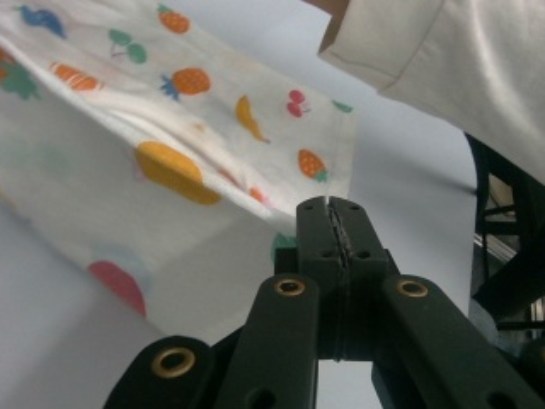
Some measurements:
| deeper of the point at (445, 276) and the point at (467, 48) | The point at (445, 276) |
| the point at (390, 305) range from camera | 7 centimetres |
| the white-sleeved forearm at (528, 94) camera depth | 20 centimetres |
